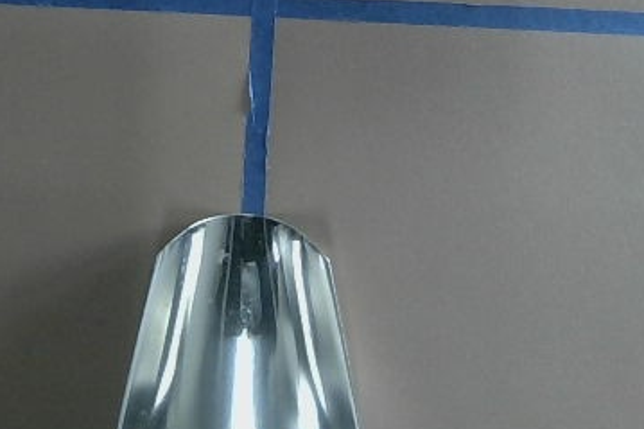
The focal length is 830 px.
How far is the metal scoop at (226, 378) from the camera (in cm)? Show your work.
True span ≈ 8.8 cm
Endpoints: (130, 378), (348, 378)
Span in pixels = 348 − 130 = 218 px
Depth = focal length × true span / span in pixels = 830 × 8.8 / 218 = 33.5 cm
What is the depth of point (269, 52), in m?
0.354
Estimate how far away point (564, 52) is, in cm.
35.6
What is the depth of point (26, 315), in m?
0.355
